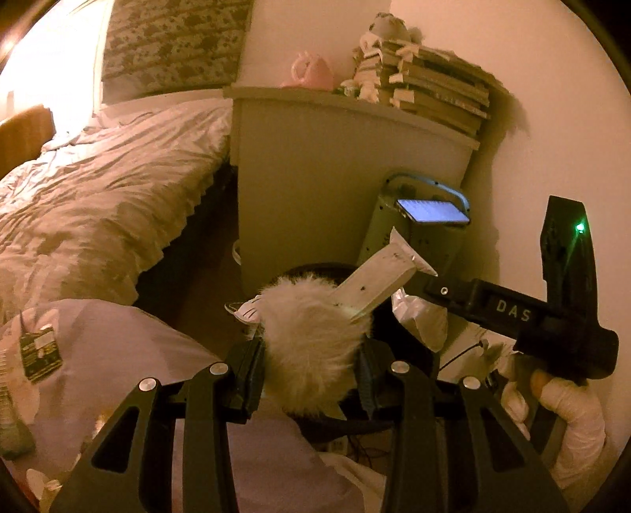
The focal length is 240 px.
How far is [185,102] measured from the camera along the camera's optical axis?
1.177 meters

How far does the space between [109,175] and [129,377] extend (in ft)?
3.018

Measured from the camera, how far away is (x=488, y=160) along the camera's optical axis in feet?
1.459

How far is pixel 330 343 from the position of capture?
0.103 m

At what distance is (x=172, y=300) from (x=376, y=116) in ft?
2.945

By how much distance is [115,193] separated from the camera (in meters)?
0.502

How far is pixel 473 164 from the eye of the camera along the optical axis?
0.500 meters

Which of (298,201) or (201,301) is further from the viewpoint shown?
(201,301)

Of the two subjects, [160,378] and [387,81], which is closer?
[160,378]

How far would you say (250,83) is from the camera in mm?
1228

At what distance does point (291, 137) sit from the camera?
0.456m

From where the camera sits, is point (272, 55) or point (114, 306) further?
point (272, 55)

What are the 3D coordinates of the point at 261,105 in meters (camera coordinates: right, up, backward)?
(-0.099, 0.316, -0.406)

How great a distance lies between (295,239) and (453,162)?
0.459 meters

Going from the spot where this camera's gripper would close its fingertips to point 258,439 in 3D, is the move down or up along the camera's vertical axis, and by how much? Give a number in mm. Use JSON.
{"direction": "down", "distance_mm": 88}

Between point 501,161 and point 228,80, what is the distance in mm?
1601

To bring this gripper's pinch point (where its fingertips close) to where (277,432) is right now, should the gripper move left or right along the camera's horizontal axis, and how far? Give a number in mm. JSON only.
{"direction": "left", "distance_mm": 24}

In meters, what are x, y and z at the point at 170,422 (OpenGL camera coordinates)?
(-0.048, -0.054, -0.059)

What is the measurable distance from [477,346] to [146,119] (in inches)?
79.62

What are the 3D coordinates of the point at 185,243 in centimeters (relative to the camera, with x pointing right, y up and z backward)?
(-45.7, 7.5, -80.7)

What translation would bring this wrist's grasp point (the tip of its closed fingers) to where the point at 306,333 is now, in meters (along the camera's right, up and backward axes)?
(-0.002, 0.004, 0.025)

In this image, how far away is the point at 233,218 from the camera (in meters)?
1.334

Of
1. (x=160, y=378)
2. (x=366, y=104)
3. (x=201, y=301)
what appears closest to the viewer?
(x=160, y=378)

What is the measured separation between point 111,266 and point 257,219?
0.373m

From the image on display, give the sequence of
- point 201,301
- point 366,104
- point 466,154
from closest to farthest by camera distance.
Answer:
point 366,104, point 466,154, point 201,301

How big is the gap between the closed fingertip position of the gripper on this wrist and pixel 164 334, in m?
0.146

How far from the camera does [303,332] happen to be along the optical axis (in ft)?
0.348
